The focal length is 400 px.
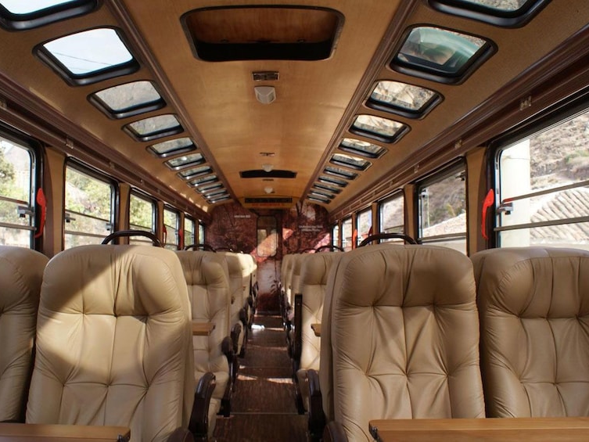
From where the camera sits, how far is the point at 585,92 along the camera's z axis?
7.79 ft

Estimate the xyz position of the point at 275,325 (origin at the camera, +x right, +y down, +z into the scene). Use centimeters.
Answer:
(-41, 221, 854)

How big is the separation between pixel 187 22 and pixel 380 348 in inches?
84.3

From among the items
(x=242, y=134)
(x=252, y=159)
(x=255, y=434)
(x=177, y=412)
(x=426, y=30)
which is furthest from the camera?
(x=252, y=159)

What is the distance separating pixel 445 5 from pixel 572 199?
4.54 ft

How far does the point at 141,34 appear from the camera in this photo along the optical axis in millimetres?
2380

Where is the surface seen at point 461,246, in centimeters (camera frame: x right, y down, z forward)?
(162, 24, 409)

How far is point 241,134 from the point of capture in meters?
4.80

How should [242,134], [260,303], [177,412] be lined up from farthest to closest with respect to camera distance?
[260,303], [242,134], [177,412]

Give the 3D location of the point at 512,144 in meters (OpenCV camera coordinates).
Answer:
(1.62, -0.57, 3.17)

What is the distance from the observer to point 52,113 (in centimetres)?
280

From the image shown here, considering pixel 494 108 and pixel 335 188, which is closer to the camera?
pixel 494 108

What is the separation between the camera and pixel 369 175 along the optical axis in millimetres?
6093

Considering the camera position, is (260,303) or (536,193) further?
(260,303)

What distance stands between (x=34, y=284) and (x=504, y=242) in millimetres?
3164

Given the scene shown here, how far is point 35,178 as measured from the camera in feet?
9.90

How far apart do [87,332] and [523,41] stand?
2.64m

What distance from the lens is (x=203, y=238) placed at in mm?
10869

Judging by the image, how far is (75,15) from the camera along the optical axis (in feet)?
6.72

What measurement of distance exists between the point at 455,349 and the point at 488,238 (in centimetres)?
183

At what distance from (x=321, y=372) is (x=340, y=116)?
278 cm

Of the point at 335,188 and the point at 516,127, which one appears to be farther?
the point at 335,188

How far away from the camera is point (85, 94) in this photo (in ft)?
9.60
